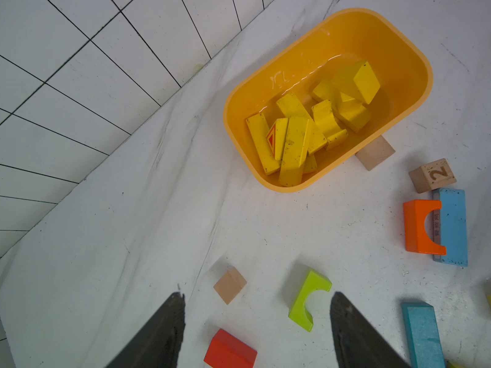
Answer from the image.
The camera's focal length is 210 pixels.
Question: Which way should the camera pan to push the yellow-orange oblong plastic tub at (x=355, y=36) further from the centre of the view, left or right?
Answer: left

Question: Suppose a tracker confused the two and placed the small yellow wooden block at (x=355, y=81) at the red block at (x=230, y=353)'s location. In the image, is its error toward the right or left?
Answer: left

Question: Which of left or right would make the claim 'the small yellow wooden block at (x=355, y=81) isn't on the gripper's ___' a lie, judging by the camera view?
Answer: right

